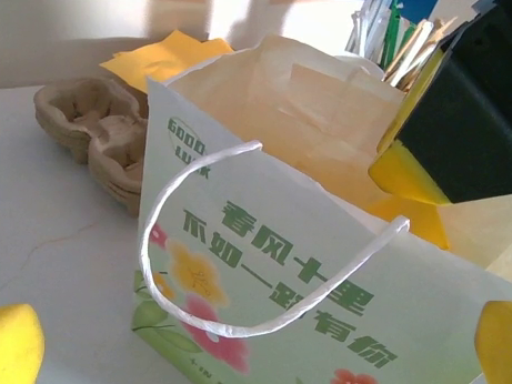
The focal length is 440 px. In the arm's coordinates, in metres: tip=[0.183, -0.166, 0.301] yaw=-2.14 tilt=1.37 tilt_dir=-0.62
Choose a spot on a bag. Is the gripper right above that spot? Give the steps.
Bag: pixel (362, 311)
Where the gripper would land: below the image
Offset right in the image ≈ 0.074 m
Offset up in the image ≈ 0.069 m
Image right, in the arm's axes = (cos(yaw), sin(yaw)) = (cos(-2.14), sin(-2.14)) = (-0.539, -0.842)
Image up, in the arm's axes = (-sin(yaw), cos(yaw)) = (0.842, -0.539)
Move = offset right × image right + offset up × image up = 0.074 × (-0.539, -0.842) + 0.069 × (0.842, -0.539) = (0.018, -0.099) m
Target = tip + move = (0.183, -0.166) + (0.018, -0.099) = (0.201, -0.265) m
Length of the move = √(0.018² + (-0.099)²) = 0.101 m
Lined up (within 0.02 m)? 0.101 ≥ 0.02, so no
